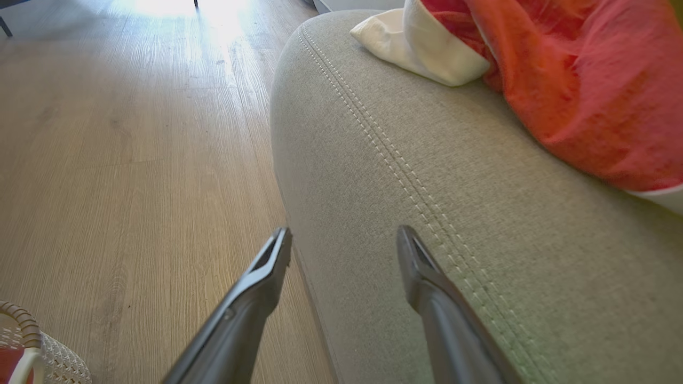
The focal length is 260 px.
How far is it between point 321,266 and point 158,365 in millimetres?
302

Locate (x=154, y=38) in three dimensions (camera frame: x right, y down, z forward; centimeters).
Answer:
(-69.7, -58.0, 97.4)

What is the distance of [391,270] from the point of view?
14.9 centimetres

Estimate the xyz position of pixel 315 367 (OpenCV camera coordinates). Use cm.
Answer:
(-3.5, 24.9, 37.5)

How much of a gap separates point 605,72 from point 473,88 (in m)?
0.071

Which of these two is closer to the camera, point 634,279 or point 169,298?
point 634,279

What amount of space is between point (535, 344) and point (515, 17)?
17.6 centimetres

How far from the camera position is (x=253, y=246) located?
19.06 inches

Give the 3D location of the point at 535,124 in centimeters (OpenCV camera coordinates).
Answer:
(11.1, -3.9, 14.8)

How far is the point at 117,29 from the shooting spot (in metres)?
0.972

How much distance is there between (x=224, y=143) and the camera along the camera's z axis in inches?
25.81

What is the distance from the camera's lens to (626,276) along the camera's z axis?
0.100 meters

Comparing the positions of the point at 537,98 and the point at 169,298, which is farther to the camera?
the point at 169,298

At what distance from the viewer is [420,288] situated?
0.083m

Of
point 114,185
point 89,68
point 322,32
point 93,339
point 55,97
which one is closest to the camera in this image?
point 322,32

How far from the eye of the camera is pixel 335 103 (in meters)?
0.214

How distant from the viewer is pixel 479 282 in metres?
0.113

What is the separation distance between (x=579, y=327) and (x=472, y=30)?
173 mm

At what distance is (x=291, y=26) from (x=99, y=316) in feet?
4.267

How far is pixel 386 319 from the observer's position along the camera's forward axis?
153mm

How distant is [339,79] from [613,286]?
207mm

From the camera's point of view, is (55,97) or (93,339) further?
(55,97)

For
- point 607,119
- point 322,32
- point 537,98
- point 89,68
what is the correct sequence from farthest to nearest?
point 89,68, point 322,32, point 537,98, point 607,119
